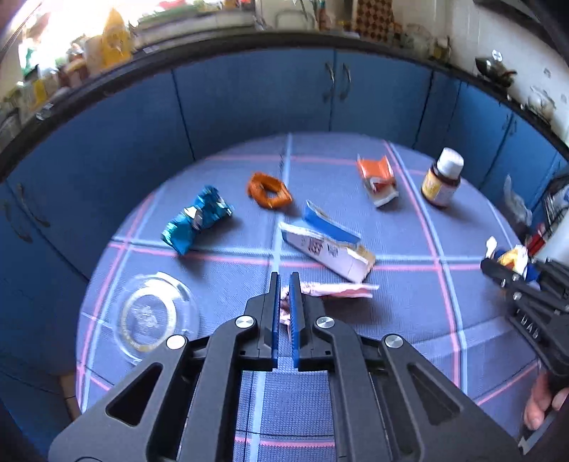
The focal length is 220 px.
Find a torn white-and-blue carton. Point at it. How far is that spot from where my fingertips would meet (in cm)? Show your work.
Where the fingertips would meet: at (283, 286), depth: about 13.1 cm
Torn white-and-blue carton: at (320, 238), depth: about 17.1 cm
Forward = object depth - fingertip depth = 17.1 - 13.1 = 4.0 cm
Right of the fingertips: about 3.0 cm
Down from the fingertips: about -2.7 cm
Distance = sqrt(forward^2 + right^2 + down^2) = sqrt(4.0^2 + 3.0^2 + (-2.7)^2) = 5.7 cm
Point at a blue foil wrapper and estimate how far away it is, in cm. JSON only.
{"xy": [208, 209], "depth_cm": 20.1}
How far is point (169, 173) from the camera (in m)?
0.371
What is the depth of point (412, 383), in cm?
4.5
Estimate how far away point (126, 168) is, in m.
0.303
